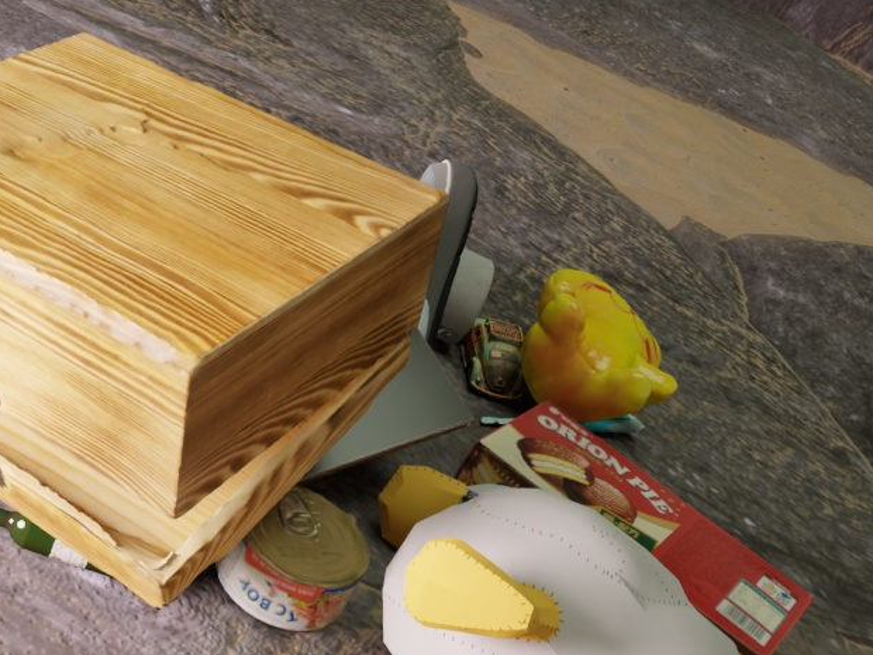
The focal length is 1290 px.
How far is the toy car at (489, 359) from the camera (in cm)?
109.5
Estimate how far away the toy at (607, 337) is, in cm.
109.9
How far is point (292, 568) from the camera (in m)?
0.749
